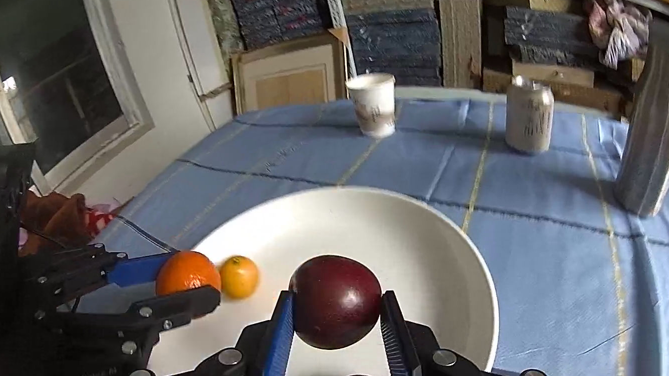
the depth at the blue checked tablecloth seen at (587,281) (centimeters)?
about 19.2cm
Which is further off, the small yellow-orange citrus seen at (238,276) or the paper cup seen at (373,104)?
the paper cup
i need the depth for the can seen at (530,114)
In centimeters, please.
about 30.6cm
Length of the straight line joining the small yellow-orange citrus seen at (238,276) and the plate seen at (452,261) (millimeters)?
about 164mm
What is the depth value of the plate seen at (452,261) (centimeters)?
about 21.5cm
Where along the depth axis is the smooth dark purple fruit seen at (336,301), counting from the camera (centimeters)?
about 11.6cm
